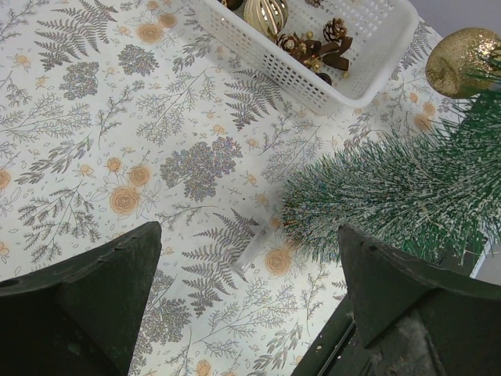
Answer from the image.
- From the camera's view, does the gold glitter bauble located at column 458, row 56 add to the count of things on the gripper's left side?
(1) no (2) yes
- 1
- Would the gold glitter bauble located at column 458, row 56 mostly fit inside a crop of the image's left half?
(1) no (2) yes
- 1
